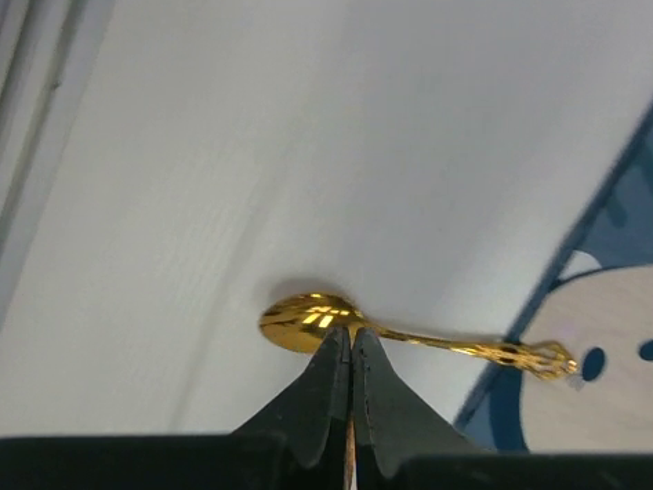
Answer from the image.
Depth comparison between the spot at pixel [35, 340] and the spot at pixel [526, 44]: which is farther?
The spot at pixel [35, 340]
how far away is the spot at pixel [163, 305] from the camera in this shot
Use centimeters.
~29.5 cm
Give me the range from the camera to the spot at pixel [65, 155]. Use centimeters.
~28.8 cm
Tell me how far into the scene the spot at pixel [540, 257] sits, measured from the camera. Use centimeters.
~26.8 cm
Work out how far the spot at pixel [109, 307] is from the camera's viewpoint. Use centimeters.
~29.9 cm
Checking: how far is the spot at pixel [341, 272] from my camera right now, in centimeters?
~28.1 cm
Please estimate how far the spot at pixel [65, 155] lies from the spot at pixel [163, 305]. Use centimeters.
~9.3 cm
